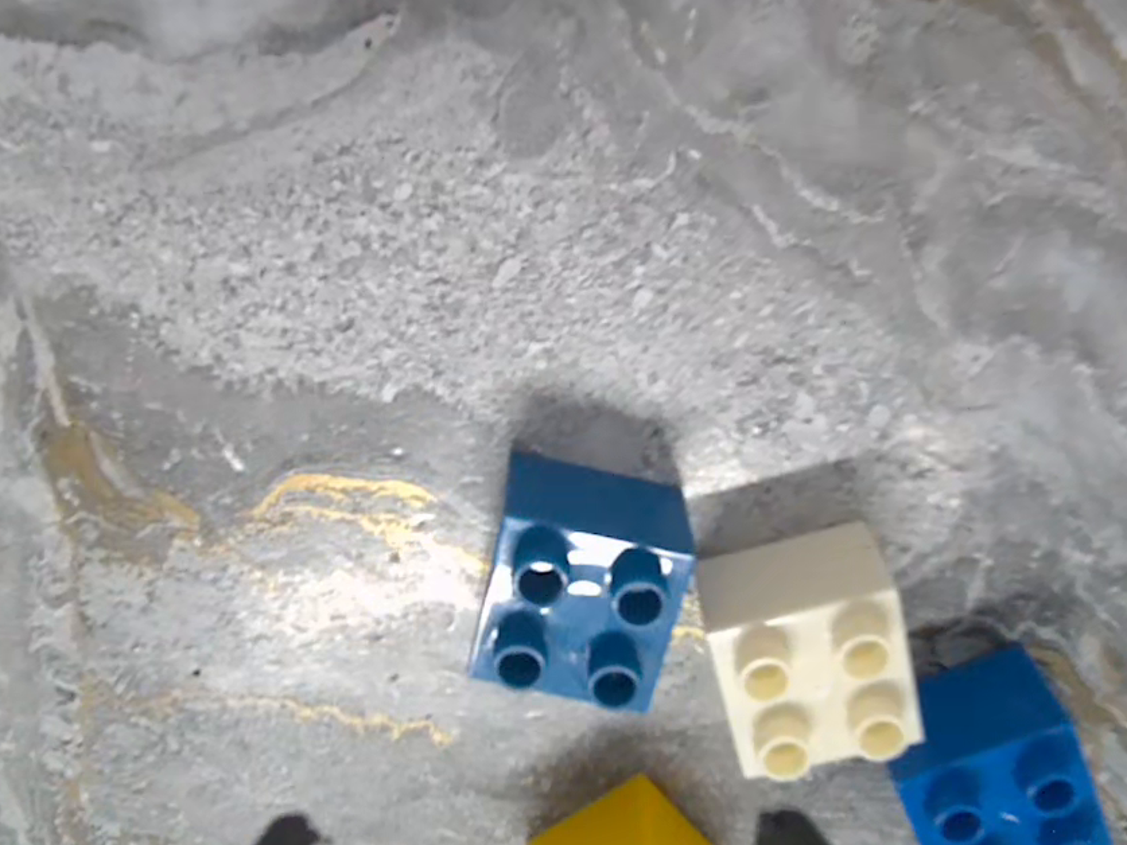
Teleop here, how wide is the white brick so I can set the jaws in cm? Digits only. 3.2
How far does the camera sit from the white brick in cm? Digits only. 15.0
